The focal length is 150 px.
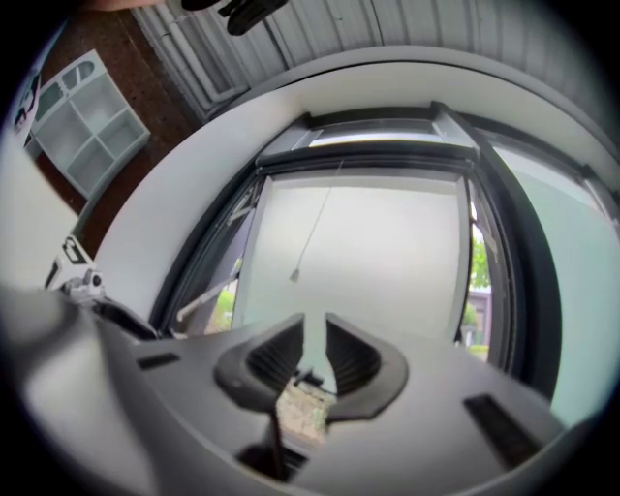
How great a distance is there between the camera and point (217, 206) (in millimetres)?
500

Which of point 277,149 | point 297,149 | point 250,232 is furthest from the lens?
point 277,149

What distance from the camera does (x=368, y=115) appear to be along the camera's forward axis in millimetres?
776

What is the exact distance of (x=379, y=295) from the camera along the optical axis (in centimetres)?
40.4

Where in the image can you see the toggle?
(293, 276)

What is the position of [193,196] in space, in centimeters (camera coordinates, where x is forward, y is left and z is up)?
(43.3, 43.9, 17.6)

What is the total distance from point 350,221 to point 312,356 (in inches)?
19.48

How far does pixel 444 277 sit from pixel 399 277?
0.138 m

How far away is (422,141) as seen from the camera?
323 mm

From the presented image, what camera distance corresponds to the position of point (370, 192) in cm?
47.6

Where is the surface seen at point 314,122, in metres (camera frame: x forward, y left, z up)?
(0.949, -0.012, 0.953)

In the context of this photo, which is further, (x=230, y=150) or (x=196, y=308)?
(x=230, y=150)

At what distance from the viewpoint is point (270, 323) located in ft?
1.760

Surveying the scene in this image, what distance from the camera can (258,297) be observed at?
58.6cm

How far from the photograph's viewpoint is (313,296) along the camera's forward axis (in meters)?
0.486

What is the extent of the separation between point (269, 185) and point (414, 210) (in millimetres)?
615

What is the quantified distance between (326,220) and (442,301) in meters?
0.458

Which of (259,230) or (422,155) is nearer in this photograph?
(422,155)
